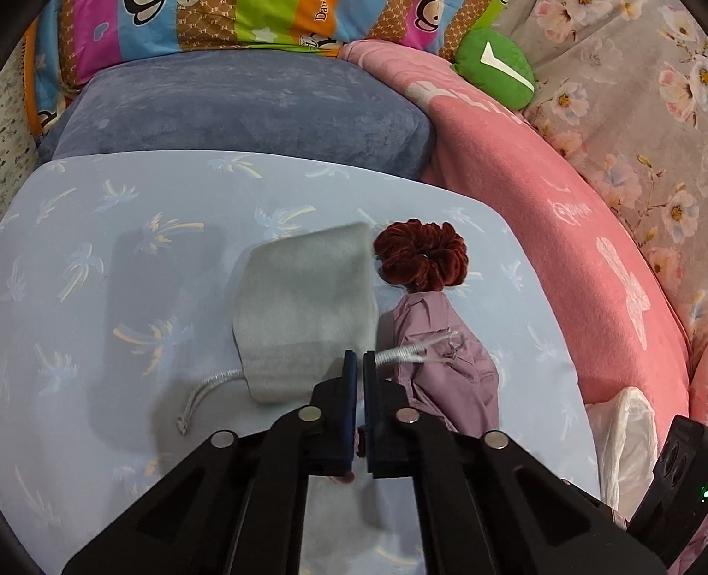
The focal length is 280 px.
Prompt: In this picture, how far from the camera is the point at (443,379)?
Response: Depth: 14.1 cm.

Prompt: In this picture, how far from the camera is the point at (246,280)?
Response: Depth: 15.3 cm.

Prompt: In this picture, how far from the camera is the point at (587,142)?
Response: Depth: 66.0 cm.

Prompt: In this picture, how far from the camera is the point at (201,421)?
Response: Depth: 12.5 cm.

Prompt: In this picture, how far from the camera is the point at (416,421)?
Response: Depth: 7.4 cm.

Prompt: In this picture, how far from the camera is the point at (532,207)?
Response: Depth: 38.7 cm.

